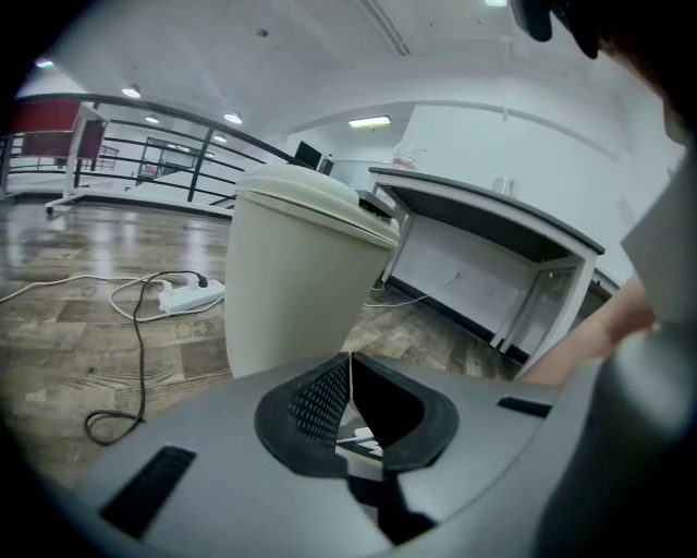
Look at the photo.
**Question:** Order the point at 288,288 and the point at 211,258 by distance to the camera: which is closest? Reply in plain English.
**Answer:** The nearer one is the point at 288,288.

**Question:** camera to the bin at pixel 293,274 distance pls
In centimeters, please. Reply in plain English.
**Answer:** The camera is 14.0 centimetres from the bin at pixel 293,274.

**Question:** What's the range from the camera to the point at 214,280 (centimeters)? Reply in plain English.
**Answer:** Somewhere near 50.9 centimetres.

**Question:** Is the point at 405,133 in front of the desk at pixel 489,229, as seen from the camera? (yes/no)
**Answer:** No.

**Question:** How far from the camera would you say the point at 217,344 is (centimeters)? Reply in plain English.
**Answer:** That's 33.2 centimetres.

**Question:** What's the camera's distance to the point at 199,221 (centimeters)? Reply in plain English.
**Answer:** It's about 114.5 centimetres away.

